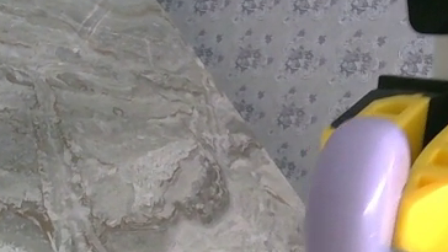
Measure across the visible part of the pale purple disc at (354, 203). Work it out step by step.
Physical size ≈ 2.2 cm
Edge pixels: (309, 194), (396, 213)
Apparent size = √((396 − 309)² + (213 − 194)²) = 89 px
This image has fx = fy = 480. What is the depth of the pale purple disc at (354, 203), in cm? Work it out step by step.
Distance = focal length × physical size / apparent size = 480 × 2.2 / 89 = 11.9 cm
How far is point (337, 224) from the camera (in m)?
0.119
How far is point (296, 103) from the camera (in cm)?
75.0
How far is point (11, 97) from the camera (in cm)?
41.8
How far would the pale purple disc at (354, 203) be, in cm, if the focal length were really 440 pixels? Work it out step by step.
Distance = focal length × physical size / apparent size = 440 × 2.2 / 89 = 10.9 cm
